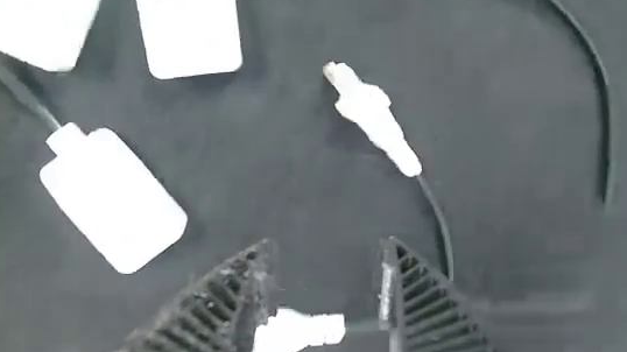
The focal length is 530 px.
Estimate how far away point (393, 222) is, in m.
0.234
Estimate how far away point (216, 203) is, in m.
0.218
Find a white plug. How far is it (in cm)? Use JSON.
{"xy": [363, 103], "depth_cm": 21.3}
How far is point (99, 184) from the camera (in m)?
0.198
